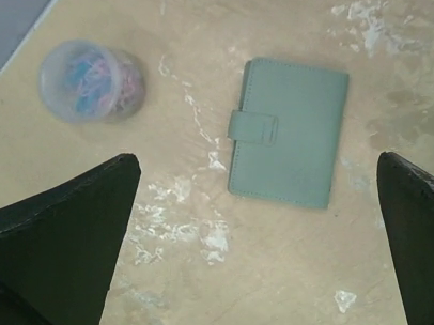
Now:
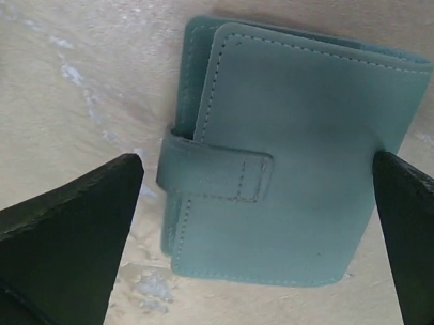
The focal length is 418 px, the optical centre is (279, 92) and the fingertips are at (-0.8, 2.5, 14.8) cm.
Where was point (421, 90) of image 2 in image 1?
[347, 85]
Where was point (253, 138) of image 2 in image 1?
[269, 108]
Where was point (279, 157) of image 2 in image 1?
[281, 119]
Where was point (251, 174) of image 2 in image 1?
[268, 127]
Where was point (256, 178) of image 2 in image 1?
[270, 129]
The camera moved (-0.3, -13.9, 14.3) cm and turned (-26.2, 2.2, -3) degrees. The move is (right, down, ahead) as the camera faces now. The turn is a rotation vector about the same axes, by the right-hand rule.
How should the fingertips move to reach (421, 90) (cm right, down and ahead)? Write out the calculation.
Same point in image 1: (347, 85)
Lens distortion: small
Corrected for the turn = (347, 85) rotated by (26.2, -2.2, 3) degrees = (343, -118)
Shift in y = -118 - 90 = -208 px
Pixels from centre = -118 - 92 = -210 px
Depth = (focal length * move down - pixels from centre * move ahead) / shift = (418 * (-13.9) - (-210) * 14.3) / (-208) = (-5810.2 - (-3003)) / (-208) = -2807.2 / (-208) = 13.5 cm
Right of the camera = (x - centre x) * depth / focal length = (421 - 279) * 13.5 / 418 = 4.6 cm
Down from the camera = (y - centre y) * depth / focal length = (90 - 92) * 13.5 / 418 = -0.1 cm
From the fingertips = (right, down, depth) - fingertips = (4.6, -0.1, 13.5) - (-0.8, 2.5, 14.8) = (5.4, -2.6, -1.3) cm
If I closed now, would that point be between the fingertips? no
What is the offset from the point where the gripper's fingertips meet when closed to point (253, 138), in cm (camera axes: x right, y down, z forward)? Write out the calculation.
Same point in image 1: (269, 108)
Lens distortion: small
Corrected for the turn = (269, 108) rotated by (26.2, -2.2, 3) degrees = (255, -95)
Shift in y = -95 - 138 = -233 px
Pixels from centre = -95 - 92 = -187 px
Depth = (focal length * move down - pixels from centre * move ahead) / shift = (418 * (-13.9) - (-187) * 14.3) / (-233) = (-5810.2 - (-2674.1)) / (-233) = -3136.1 / (-233) = 13.5 cm
Right of the camera = (x - centre x) * depth / focal length = (253 - 279) * 13.5 / 418 = -0.8 cm
Down from the camera = (y - centre y) * depth / focal length = (138 - 92) * 13.5 / 418 = 1.5 cm
From the fingertips = (right, down, depth) - fingertips = (-0.8, 1.5, 13.5) - (-0.8, 2.5, 14.8) = (0.0, -1.0, -1.3) cm
If I closed now, would that point be between the fingertips? maybe
